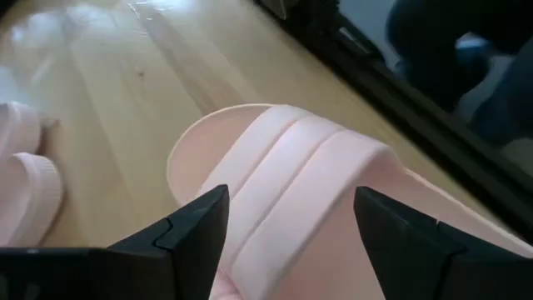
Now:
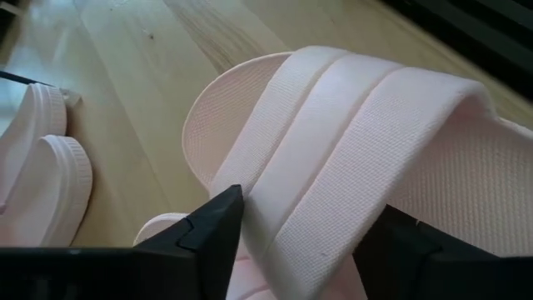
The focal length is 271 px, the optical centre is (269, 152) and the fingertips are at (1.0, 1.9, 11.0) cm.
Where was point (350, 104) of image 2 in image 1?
[304, 153]
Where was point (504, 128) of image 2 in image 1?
[406, 176]
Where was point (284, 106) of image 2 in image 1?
[256, 148]
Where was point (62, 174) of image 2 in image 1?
[31, 191]
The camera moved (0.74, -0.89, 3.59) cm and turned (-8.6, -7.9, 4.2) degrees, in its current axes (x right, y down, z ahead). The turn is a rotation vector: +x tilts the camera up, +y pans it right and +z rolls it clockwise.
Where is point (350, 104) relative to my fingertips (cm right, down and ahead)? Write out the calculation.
Same point in image 1: (304, 153)
Lens distortion: small
Corrected for the turn = (304, 153) rotated by (8.6, 7.9, -4.2) degrees = (342, 107)
Parallax in x = 342 - 350 = -8 px, too small to triangulate
Depth ≈ 9.1 cm
Right of the camera = (x - centre x) · depth / focal length = (350 - 269) · 9.1 / 271 = 2.7 cm
Down from the camera = (y - centre y) · depth / focal length = (104 - 152) · 9.1 / 271 = -1.6 cm
Offset = (right, down, depth) - fingertips = (2.7, -1.6, 9.1) - (1.0, 1.9, 11.0) = (1.7, -3.5, -1.9) cm
Is that point where the fingertips would close? no
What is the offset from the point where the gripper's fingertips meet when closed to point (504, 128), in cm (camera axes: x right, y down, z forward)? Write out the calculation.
Same point in image 1: (406, 176)
Lens distortion: small
Corrected for the turn = (406, 176) rotated by (8.6, 7.9, -4.2) degrees = (457, 123)
Parallax in x = 457 - 504 = -47 px
Pixels from centre = 457 - 269 = 188 px
Depth = (focal length · move right - pixels from centre · move ahead) / parallax = (271 · 0.74 - 188 · 3.59) / (-47) = (200.54 - 674.92) / (-47) = -474.38 / (-47) = 10.1 cm
Right of the camera = (x - centre x) · depth / focal length = (504 - 269) · 10.1 / 271 = 8.8 cm
Down from the camera = (y - centre y) · depth / focal length = (128 - 152) · 10.1 / 271 = -0.9 cm
Offset = (right, down, depth) - fingertips = (8.8, -0.9, 10.1) - (1.0, 1.9, 11.0) = (7.8, -2.8, -0.9) cm
Is that point where the fingertips would close? no
